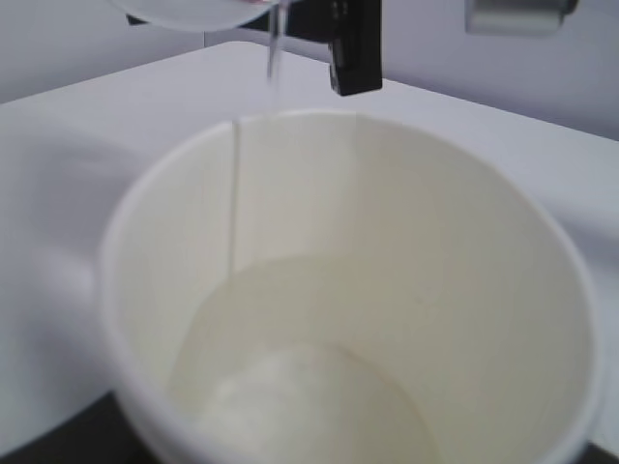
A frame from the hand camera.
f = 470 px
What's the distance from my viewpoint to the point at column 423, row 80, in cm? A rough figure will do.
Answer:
61 centimeters
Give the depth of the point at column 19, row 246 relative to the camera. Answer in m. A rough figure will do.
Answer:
0.25 meters
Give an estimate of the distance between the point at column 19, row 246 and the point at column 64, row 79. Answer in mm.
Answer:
260 millimeters
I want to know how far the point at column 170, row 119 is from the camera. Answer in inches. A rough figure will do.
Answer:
16 inches
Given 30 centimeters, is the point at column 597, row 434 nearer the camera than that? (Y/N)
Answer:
Y
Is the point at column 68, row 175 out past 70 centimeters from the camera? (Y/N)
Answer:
N
